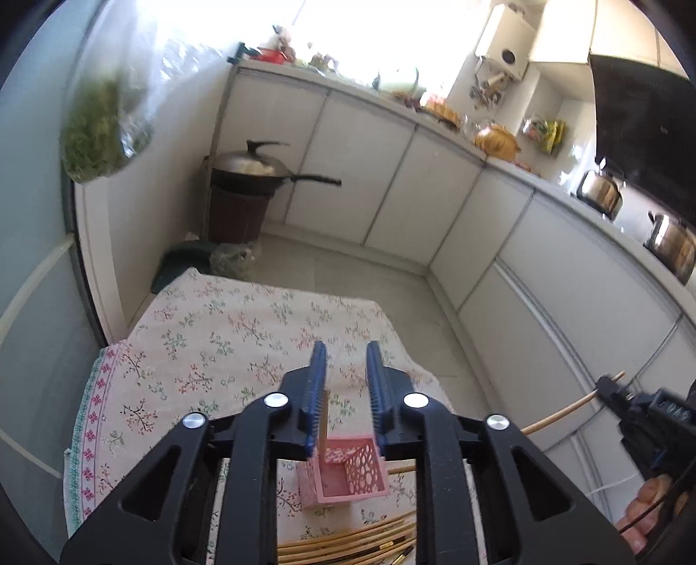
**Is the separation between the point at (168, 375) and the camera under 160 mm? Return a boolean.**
false

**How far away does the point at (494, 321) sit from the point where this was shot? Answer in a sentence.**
The picture puts the point at (494, 321) at a depth of 930 mm.

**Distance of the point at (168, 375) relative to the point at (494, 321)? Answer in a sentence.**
The vector from the point at (494, 321) to the point at (168, 375) has a length of 1037 mm.

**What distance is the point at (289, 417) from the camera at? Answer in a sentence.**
Judging by eye, the point at (289, 417) is 76 mm from the camera.

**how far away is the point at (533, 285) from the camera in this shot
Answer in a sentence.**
The distance between the lens and the point at (533, 285) is 782 mm.

